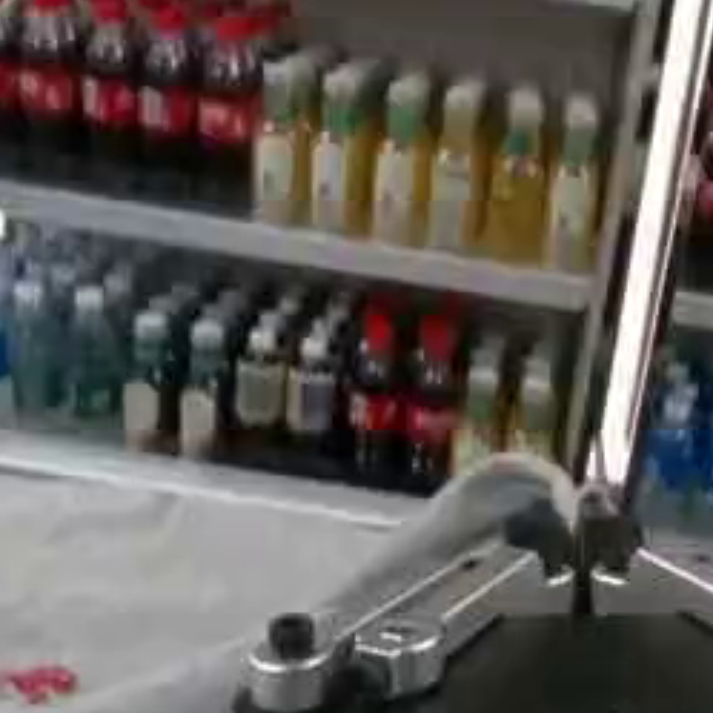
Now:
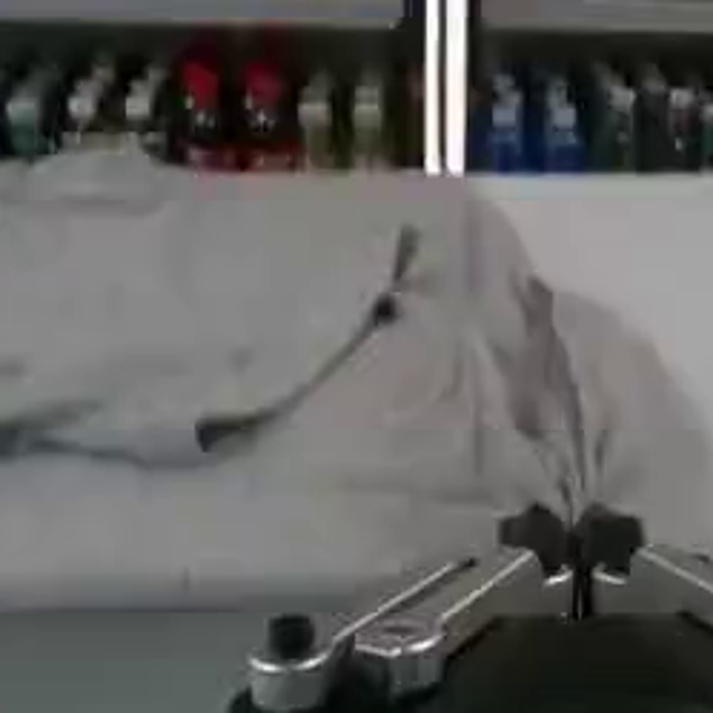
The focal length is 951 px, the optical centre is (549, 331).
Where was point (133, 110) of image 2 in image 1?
[309, 347]
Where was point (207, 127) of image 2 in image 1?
[376, 377]
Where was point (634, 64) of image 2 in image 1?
out of view
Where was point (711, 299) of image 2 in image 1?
out of view
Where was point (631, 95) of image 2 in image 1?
out of view
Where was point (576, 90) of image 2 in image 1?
out of view
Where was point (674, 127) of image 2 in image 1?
out of view
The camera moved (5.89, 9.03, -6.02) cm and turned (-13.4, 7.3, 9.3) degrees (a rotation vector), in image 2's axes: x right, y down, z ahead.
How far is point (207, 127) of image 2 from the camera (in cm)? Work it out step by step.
In image 1: (376, 377)
Lens distortion: small
With the camera's turn undone = (376, 377) rotated by (13.4, -7.3, -9.3) degrees = (236, 190)
Shift in y = 190 - 127 = 63 px
Pixels from centre = 190 - 331 = -141 px
Depth = (focal length · move down - pixels from centre · move ahead) / shift = (951 · 9.03 - (-141) · (-6.02)) / 63 = (8587.53 - 848.82) / 63 = 7738.71 / 63 = 122.8 cm
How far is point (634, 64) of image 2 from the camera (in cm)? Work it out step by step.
In image 1: out of view, so can't triangulate
Depth ≈ 142.0 cm
